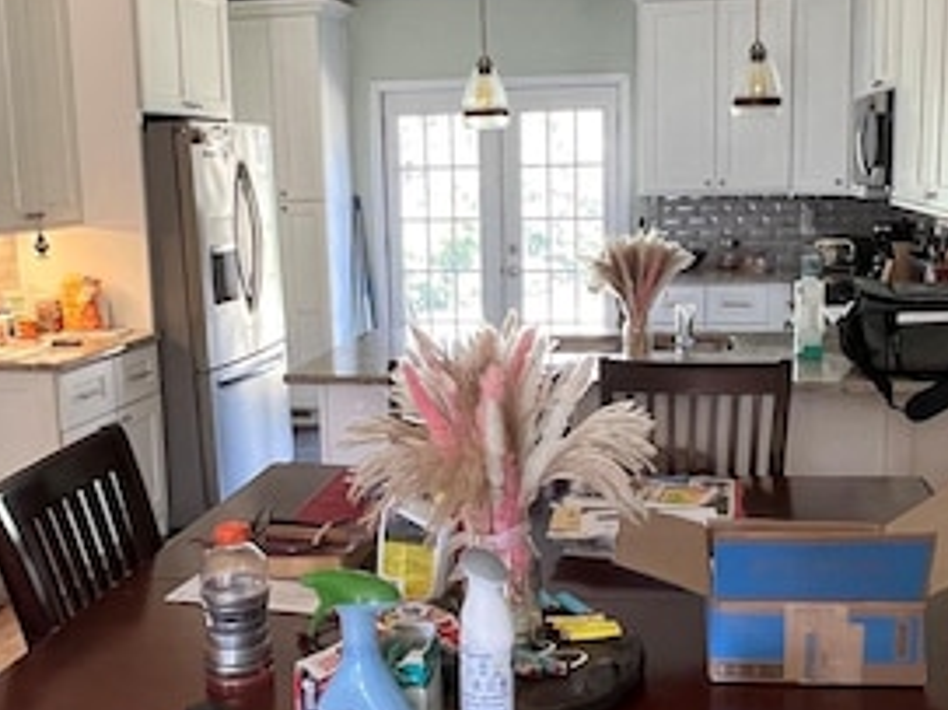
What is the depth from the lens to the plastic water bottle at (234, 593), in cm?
149.0
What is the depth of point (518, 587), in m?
1.511
